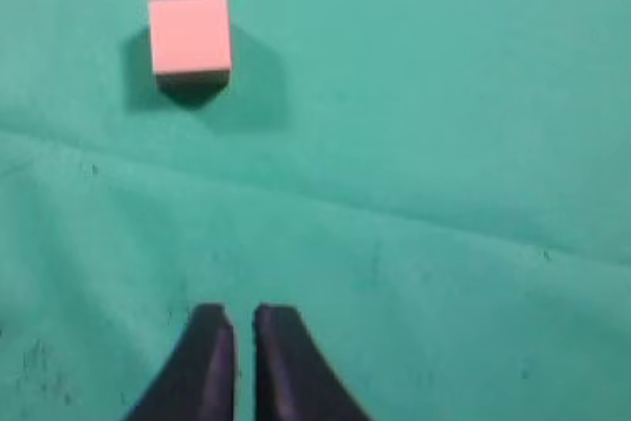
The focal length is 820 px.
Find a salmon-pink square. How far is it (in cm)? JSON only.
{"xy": [190, 36], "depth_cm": 32.3}
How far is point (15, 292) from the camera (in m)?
0.33
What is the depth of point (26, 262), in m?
0.34
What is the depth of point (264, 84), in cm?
35.0
